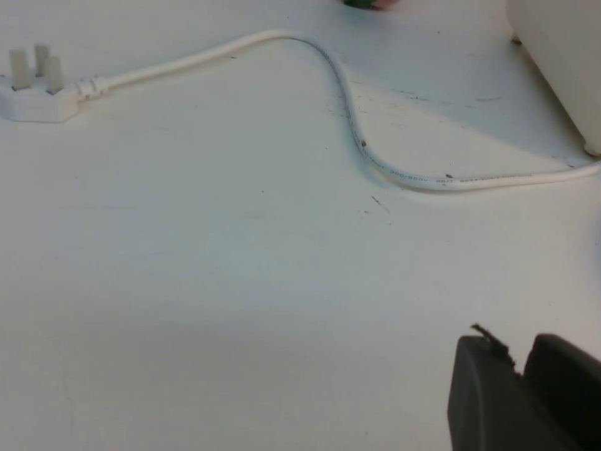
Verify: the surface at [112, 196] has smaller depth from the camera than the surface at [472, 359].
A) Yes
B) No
B)
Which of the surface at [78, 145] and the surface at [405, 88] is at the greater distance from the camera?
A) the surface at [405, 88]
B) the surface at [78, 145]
A)
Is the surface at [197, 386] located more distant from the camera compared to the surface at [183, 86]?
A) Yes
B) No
B)
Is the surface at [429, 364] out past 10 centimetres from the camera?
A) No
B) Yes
B)
